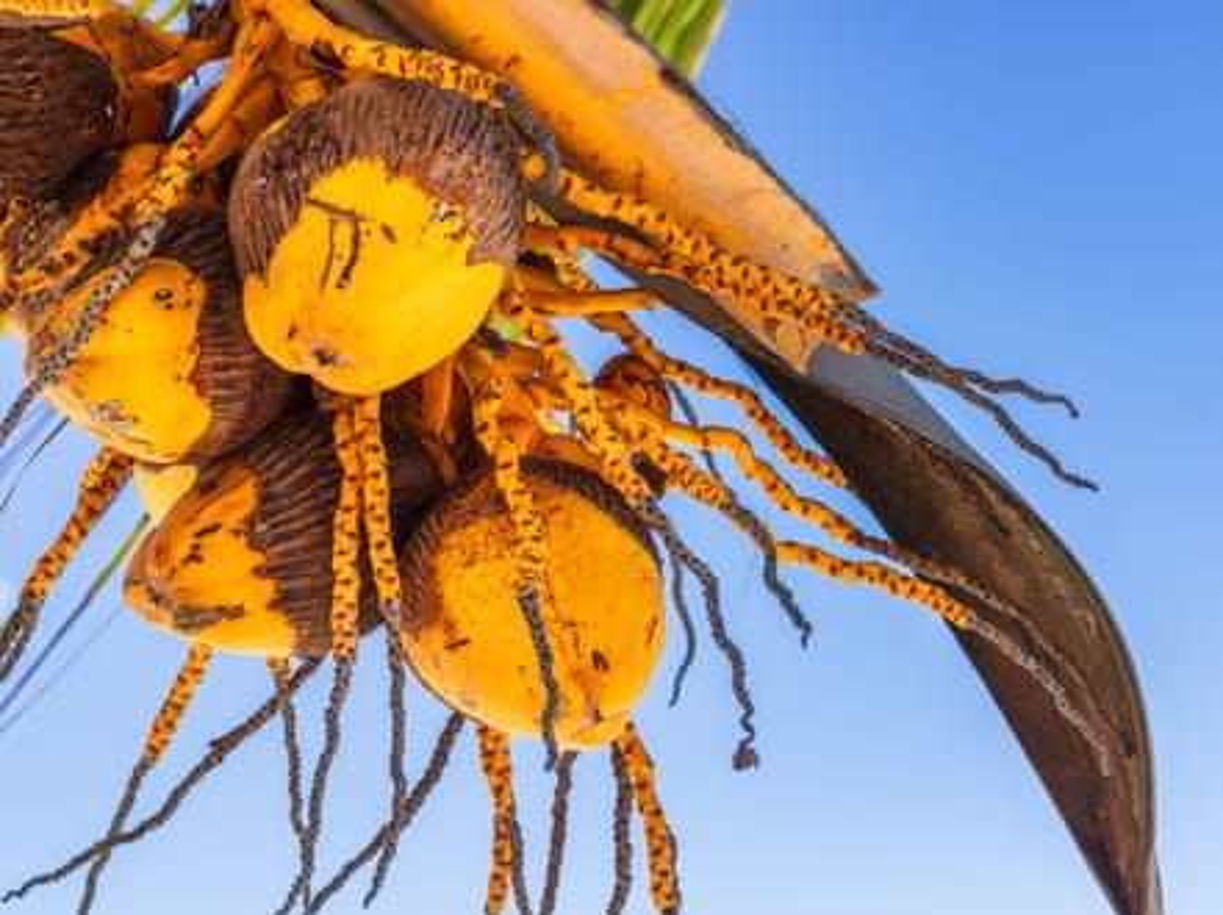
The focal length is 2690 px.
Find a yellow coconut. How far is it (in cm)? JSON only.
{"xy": [375, 231], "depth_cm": 157.5}
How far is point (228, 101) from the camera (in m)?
1.689
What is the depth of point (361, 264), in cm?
157.5
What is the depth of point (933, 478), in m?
1.846
